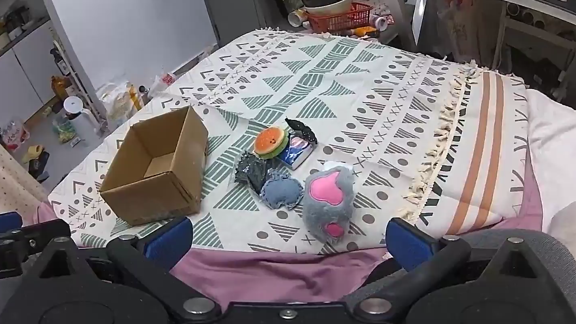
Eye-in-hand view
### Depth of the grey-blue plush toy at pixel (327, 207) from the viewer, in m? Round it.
0.36m

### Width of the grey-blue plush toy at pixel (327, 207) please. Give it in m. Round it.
0.06m

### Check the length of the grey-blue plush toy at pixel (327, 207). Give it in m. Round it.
0.10m

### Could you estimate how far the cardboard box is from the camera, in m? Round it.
0.60m

